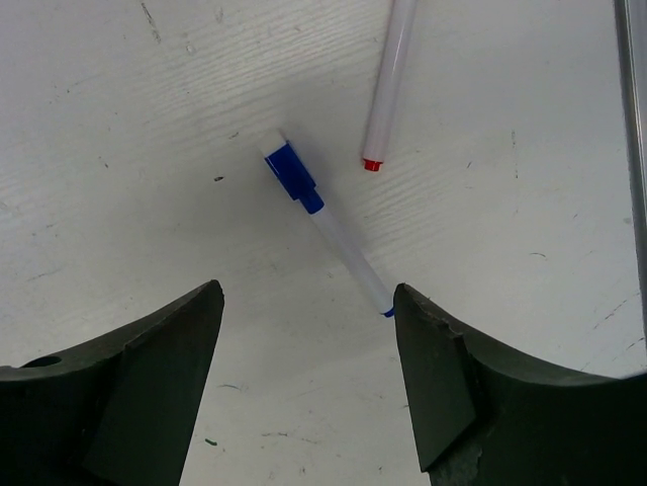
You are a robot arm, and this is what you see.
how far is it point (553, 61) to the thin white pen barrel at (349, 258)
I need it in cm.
13.1 cm.
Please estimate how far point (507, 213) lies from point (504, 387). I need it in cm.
16.2 cm.
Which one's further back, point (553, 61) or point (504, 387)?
Point (553, 61).
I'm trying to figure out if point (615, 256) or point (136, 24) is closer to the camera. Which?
Point (136, 24).
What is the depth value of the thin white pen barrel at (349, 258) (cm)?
20.6 cm.
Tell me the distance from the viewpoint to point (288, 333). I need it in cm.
22.1 cm.
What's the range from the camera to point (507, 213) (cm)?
20.3 cm.
